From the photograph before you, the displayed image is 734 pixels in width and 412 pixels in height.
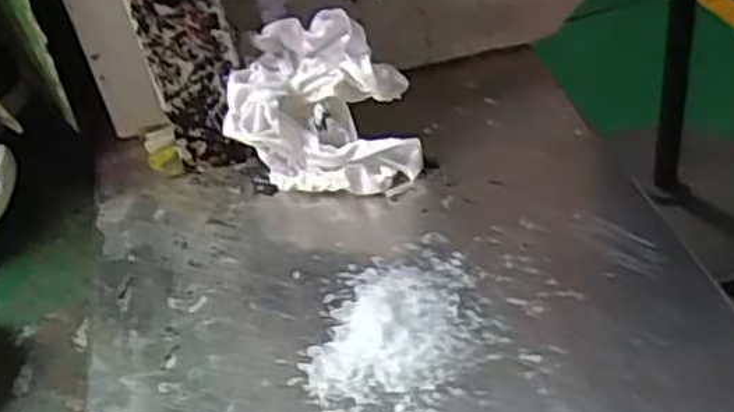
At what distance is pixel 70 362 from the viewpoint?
0.363 meters

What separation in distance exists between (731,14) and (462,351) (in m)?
1.637

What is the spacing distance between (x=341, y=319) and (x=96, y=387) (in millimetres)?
93

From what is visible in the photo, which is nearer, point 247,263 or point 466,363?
point 466,363

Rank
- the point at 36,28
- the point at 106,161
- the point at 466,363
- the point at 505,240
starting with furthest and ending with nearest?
1. the point at 106,161
2. the point at 36,28
3. the point at 505,240
4. the point at 466,363

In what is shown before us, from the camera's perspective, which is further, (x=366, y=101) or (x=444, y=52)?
(x=444, y=52)

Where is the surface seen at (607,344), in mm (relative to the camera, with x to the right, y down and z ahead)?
(86, 49, 299)

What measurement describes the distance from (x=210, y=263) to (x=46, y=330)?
8.4 centimetres

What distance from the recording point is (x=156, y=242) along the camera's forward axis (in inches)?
14.72

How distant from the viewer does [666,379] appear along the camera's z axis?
28.6 cm

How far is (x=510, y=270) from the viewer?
1.090ft

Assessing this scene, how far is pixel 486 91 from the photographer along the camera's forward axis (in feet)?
1.415

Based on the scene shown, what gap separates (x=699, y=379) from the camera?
0.930 ft

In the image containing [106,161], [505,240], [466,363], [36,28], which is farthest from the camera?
[106,161]

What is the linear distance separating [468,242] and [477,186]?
3.6cm

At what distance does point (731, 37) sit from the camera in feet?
5.579

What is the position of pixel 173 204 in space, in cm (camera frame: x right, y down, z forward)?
(-8.9, -0.1, 39.4)

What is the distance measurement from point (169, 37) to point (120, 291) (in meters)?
0.110

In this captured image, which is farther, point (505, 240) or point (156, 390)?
point (505, 240)

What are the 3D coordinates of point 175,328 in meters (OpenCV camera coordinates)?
(-0.075, 0.048, 0.332)

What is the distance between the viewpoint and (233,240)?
1.213ft

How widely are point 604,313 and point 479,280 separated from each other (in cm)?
4.9

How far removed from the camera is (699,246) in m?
1.194
